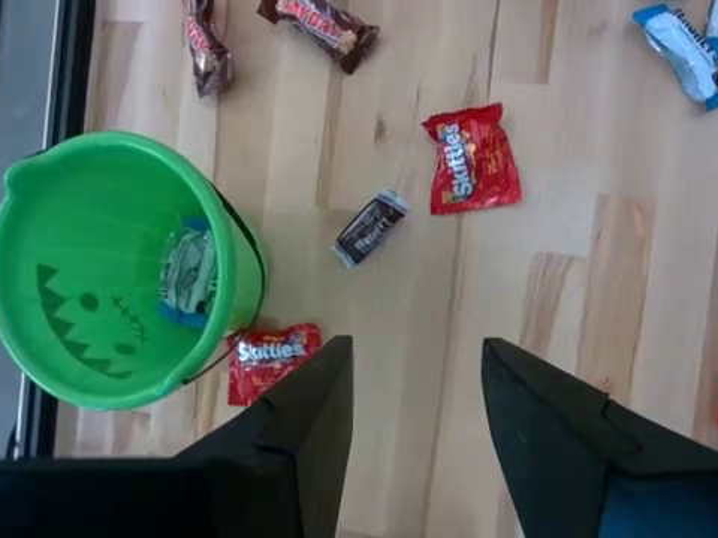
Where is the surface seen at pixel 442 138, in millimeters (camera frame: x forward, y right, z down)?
(366, 63, -99)

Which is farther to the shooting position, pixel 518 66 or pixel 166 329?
pixel 166 329

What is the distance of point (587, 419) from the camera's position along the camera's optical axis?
0.07 meters

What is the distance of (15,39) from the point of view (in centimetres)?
146.8

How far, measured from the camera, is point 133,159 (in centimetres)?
30.6

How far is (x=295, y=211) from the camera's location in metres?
0.41

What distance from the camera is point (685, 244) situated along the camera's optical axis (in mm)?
346

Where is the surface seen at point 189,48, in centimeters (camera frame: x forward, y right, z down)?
(42.8, -14.8, -19.3)

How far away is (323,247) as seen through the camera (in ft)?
1.32

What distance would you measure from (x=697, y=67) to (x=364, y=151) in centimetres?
24.6

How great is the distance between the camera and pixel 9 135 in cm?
147.3

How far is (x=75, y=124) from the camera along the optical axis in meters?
0.45

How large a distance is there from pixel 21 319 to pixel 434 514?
331mm

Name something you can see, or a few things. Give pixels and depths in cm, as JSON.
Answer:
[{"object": "blue-and-white wrapper", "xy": [187, 272], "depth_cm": 40.0}]

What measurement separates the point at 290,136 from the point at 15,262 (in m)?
0.22

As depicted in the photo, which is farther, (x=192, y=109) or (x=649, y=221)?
(x=192, y=109)

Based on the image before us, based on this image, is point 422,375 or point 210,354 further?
point 422,375

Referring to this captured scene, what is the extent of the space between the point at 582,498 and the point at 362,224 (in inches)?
12.92
